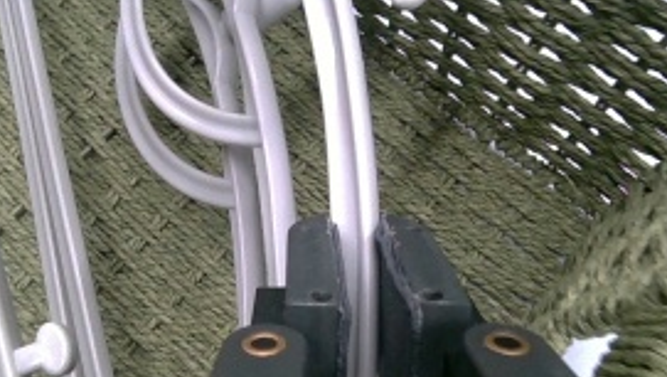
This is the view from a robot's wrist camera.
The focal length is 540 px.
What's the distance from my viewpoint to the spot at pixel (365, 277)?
Somewhere near 93 mm.
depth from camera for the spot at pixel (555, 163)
I'd estimate 233 mm.
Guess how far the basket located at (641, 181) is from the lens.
About 200 mm from the camera.
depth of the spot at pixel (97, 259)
Its depth is about 207 mm.
